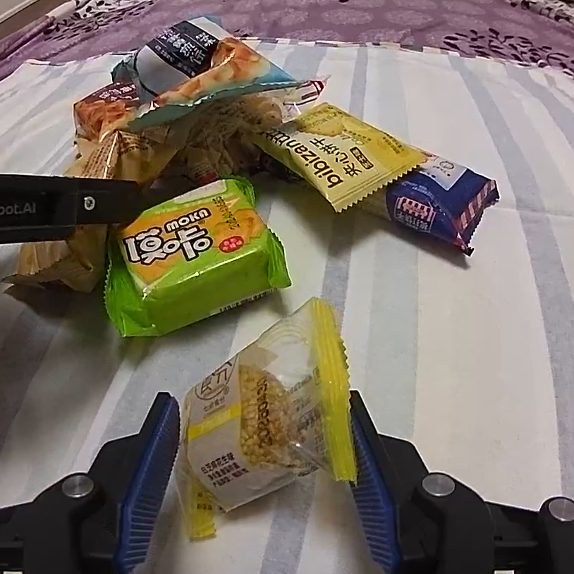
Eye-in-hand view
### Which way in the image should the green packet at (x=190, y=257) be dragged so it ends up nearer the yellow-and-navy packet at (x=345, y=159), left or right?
right

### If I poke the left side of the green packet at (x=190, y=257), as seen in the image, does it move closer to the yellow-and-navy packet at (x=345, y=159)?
yes

